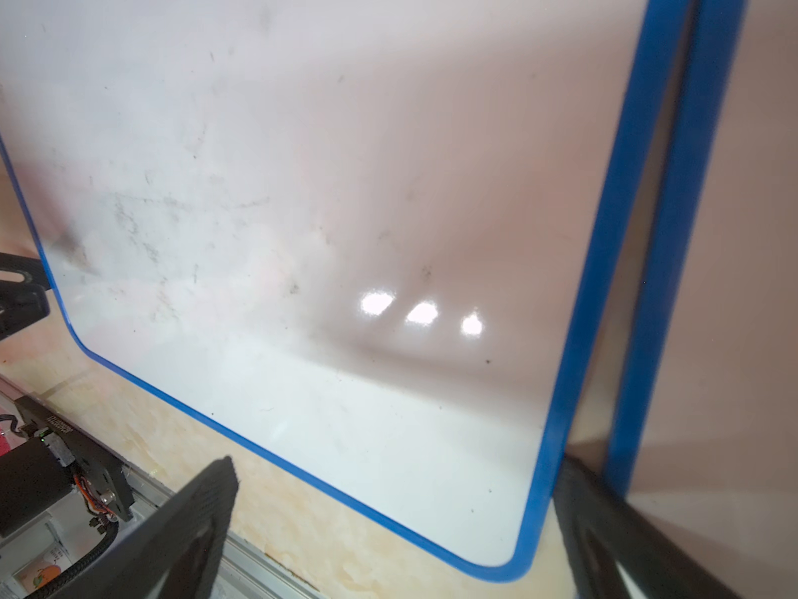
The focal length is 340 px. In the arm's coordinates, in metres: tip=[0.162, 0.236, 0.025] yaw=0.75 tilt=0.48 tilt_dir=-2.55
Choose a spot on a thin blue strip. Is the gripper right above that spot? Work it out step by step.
Thin blue strip: at (715, 30)
Spot straight below the gripper: (419, 430)
Error right in the picture: about 0.047 m
Error up in the picture: about 0.099 m
Picture right, in the arm's axes = (cos(yaw), sin(yaw)) = (cos(0.75), sin(0.75)) = (0.732, 0.682)
Picture up, in the arm's axes = (-sin(yaw), cos(yaw)) = (-0.682, 0.732)
Move = error right * picture right + error up * picture up = 0.047 * (0.732, 0.682) + 0.099 * (-0.682, 0.732) = (-0.033, 0.105) m
New position = tip + move = (0.162, 0.236) + (-0.033, 0.105) = (0.129, 0.341) m
Length of the move = sqrt((-0.033)^2 + 0.105^2) = 0.110 m
Lined up (within 0.02 m)? 0.110 >= 0.02, so no
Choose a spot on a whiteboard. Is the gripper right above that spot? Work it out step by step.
Whiteboard: at (310, 183)
Spot straight below the gripper: (419, 430)
Error right in the picture: about -0.036 m
Error up in the picture: about 0.073 m
Picture right, in the arm's axes = (cos(yaw), sin(yaw)) = (cos(0.75), sin(0.75)) = (0.732, 0.682)
Picture up, in the arm's axes = (-sin(yaw), cos(yaw)) = (-0.682, 0.732)
Move = error right * picture right + error up * picture up = -0.036 * (0.732, 0.682) + 0.073 * (-0.682, 0.732) = (-0.076, 0.029) m
New position = tip + move = (0.162, 0.236) + (-0.076, 0.029) = (0.086, 0.265) m
Length of the move = sqrt((-0.076)^2 + 0.029^2) = 0.081 m
Lined up (within 0.02 m)? 0.081 >= 0.02, so no
